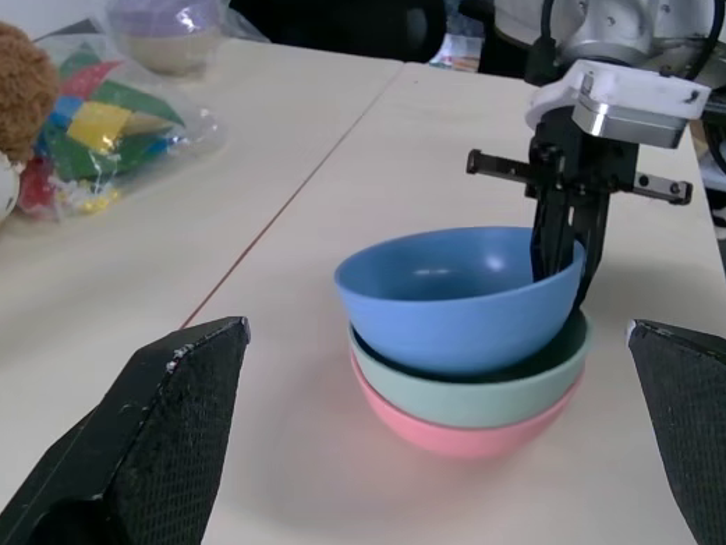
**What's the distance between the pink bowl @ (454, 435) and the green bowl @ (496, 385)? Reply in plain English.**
roughly 1.3 in

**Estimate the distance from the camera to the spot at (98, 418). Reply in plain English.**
Around 2.6 in.

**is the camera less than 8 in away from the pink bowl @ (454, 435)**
No

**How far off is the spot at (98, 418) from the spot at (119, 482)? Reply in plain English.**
Around 0.4 in, point to point.

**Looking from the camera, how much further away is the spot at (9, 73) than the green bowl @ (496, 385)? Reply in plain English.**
By about 5.6 in.

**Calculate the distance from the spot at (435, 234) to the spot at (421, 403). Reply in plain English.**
It comes to 4.7 in.

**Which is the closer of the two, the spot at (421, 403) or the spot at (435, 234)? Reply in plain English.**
It's the spot at (421, 403).

